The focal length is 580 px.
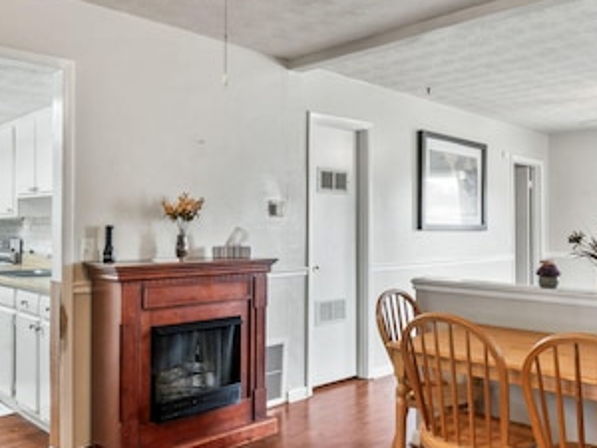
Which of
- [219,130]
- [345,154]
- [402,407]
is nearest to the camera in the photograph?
[402,407]

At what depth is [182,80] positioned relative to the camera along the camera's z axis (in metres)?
3.82

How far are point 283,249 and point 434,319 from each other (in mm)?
2245

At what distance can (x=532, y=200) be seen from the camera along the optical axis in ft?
23.9

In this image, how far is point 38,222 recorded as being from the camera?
5.77m

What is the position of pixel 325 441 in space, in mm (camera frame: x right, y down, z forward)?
(174, 1362, 3535)

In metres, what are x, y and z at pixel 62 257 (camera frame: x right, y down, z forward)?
(-1.29, 0.20, 3.29)

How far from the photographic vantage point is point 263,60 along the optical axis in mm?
4286

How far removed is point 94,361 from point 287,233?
167 cm

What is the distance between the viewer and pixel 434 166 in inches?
222

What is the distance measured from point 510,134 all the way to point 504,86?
192cm

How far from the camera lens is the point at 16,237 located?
624 centimetres

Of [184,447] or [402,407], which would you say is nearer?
[402,407]

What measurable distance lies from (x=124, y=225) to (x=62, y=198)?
38 cm

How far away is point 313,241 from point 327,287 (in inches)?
17.1

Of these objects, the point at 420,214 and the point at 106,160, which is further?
the point at 420,214

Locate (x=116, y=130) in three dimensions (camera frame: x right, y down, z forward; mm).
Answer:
(-1042, -529, 3508)

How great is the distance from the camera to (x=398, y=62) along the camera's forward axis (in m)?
4.36

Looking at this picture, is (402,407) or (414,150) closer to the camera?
(402,407)

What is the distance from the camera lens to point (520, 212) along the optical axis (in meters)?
7.30

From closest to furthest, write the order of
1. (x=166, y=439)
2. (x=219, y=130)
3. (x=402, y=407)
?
1. (x=402, y=407)
2. (x=166, y=439)
3. (x=219, y=130)

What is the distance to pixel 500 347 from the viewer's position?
2.60 meters

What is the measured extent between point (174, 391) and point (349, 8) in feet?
7.88
